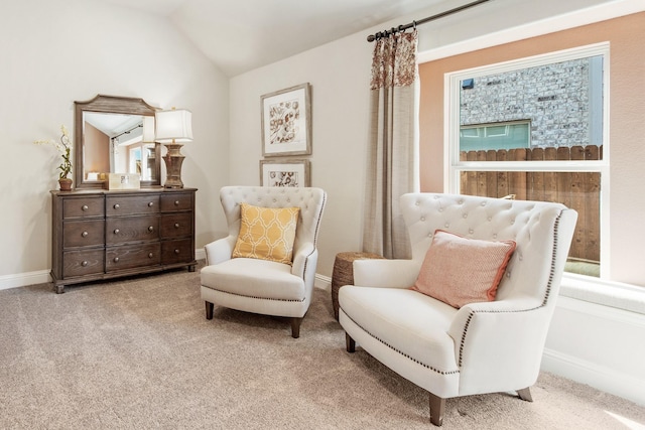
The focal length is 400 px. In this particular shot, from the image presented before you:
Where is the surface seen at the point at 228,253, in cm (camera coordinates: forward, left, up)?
(313, 74, -30)

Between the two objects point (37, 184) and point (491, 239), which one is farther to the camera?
point (37, 184)

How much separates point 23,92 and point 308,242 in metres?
3.03

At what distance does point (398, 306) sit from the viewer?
2.00 metres

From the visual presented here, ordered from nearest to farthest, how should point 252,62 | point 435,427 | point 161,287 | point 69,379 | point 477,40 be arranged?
point 435,427
point 69,379
point 477,40
point 161,287
point 252,62

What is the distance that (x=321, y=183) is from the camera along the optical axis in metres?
3.81

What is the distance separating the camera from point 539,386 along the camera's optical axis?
209 cm

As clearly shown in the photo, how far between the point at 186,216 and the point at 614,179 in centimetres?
369

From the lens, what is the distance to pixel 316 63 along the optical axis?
12.4 ft

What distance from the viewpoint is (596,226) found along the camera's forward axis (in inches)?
95.4

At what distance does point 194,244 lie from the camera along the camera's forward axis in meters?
4.32

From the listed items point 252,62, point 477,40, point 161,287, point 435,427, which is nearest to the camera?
point 435,427

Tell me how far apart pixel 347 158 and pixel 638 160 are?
203 cm

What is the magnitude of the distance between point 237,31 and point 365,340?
3432mm

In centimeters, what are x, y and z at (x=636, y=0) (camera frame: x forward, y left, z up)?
(206, -161, 110)

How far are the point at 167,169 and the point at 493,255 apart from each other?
11.4 ft

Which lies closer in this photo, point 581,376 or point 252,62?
point 581,376

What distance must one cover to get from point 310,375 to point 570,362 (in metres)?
1.42

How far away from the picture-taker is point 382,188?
3.05m

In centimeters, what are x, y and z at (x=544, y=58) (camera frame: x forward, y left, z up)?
(259, -144, 101)

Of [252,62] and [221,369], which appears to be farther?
[252,62]

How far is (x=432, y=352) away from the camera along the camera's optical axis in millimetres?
1664

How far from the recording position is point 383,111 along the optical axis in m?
3.04
